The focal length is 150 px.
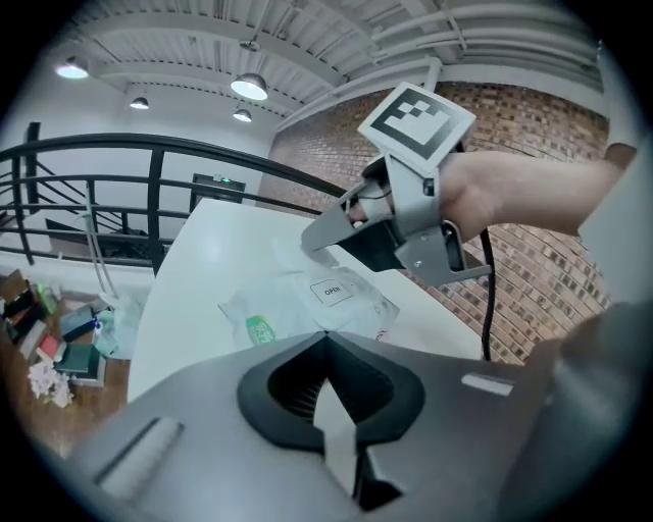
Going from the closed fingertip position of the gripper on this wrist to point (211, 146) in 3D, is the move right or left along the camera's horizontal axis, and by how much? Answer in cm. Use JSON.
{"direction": "left", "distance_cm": 59.6}

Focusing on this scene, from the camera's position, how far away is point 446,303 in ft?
2.712

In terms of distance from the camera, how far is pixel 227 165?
4295mm

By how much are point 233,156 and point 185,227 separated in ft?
2.149

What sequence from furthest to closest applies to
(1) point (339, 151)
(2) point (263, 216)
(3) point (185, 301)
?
(1) point (339, 151) → (2) point (263, 216) → (3) point (185, 301)

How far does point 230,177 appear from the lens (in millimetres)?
4623

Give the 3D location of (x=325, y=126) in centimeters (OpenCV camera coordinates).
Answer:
(-1.2, -217.2, 208.6)

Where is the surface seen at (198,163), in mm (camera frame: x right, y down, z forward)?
(-4200, -3118, 3700)

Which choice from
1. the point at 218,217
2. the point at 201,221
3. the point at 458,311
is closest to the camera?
the point at 201,221

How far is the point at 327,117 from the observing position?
208.6 centimetres

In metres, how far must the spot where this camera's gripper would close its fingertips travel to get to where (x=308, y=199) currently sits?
2.417

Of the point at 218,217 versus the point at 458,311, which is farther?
the point at 458,311

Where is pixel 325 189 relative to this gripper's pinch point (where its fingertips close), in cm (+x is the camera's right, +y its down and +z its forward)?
(-1.3, -55.4, 94.5)

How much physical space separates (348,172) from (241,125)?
5.003 meters

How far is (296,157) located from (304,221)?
118.36 inches

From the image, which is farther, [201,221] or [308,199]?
[308,199]

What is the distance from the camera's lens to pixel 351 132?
1620 millimetres

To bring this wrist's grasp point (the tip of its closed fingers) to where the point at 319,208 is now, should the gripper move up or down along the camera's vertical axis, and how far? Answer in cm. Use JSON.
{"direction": "up", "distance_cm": 73.8}

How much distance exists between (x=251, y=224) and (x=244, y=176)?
602.0 centimetres

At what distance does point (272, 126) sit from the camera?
14.127 ft

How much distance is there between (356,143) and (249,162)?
1403 mm

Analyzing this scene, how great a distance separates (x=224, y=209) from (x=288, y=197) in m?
2.768

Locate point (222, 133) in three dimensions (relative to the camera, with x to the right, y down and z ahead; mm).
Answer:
(-3333, -4043, 3566)

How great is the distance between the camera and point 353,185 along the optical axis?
157.6 cm

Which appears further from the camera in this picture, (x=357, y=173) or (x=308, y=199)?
(x=308, y=199)

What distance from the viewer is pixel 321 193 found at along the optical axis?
203.0 cm

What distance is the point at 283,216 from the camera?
61.0cm
